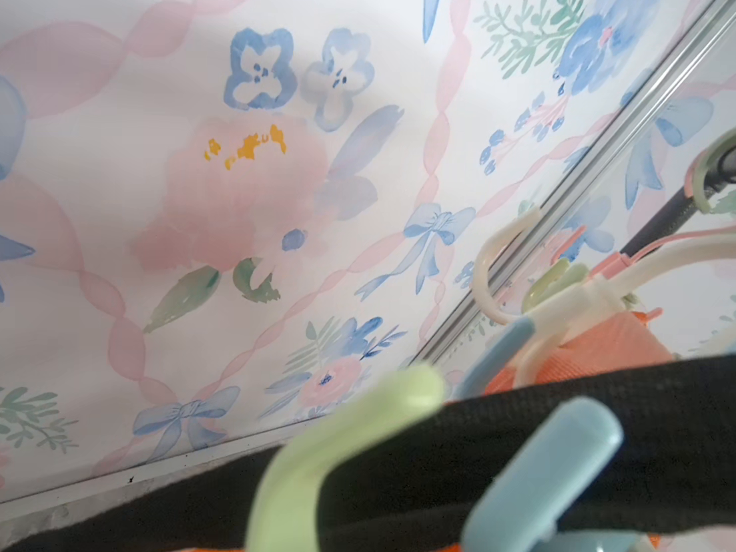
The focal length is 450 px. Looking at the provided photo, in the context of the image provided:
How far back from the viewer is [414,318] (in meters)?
0.789

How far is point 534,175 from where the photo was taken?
710mm

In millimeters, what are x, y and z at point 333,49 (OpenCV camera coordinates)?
(-29, -161, 366)

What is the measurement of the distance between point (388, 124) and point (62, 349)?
0.356 meters

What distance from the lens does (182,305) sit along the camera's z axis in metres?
0.427

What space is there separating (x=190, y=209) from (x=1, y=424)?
0.845 ft

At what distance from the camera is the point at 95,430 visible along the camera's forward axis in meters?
0.454

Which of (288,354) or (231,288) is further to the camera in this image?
(288,354)

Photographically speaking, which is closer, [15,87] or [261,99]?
[15,87]

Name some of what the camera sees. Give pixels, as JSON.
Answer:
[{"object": "green hook", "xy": [297, 547]}, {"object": "blue hook", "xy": [541, 484]}]

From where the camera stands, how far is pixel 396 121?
46.0 cm

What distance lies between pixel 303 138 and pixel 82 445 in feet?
1.281

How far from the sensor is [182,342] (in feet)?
1.506

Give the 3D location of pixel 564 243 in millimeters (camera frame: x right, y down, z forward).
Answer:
(322, -44, 791)

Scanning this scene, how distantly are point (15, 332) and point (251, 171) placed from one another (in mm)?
225

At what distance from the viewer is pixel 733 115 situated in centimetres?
67.9

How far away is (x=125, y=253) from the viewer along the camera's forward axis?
0.353 m

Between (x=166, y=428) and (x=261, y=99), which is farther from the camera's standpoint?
(x=166, y=428)
